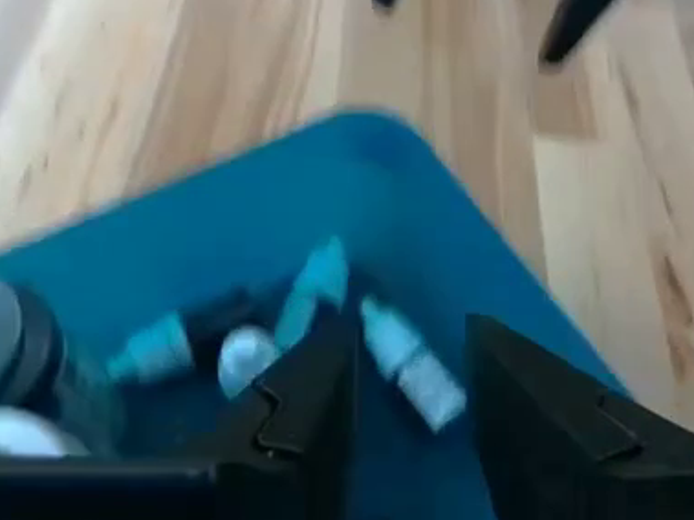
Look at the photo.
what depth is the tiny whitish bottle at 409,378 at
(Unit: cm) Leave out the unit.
18.3
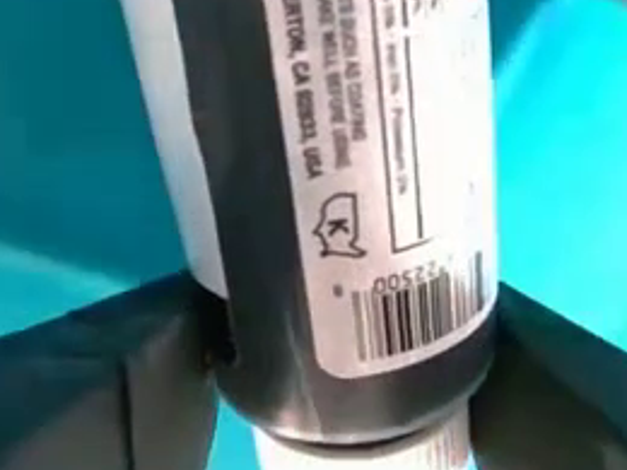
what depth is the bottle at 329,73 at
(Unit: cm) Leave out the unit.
7.1
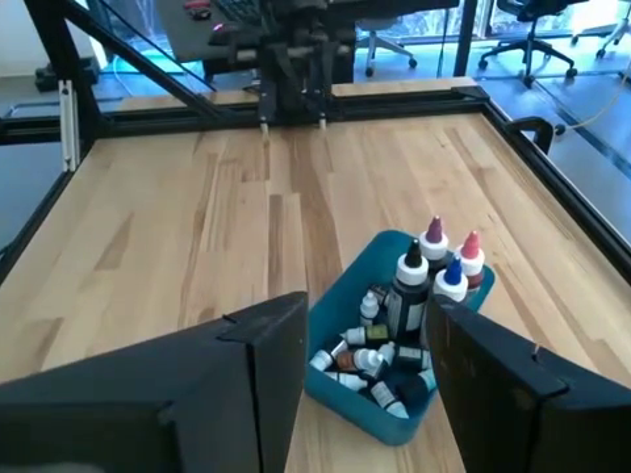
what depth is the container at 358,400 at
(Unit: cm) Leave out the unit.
32.2
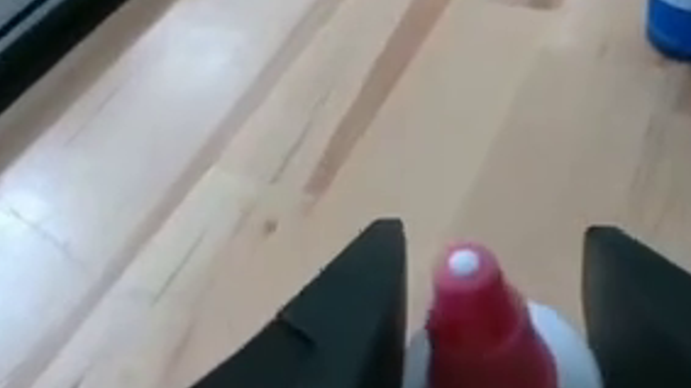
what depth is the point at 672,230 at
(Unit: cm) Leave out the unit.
21.6
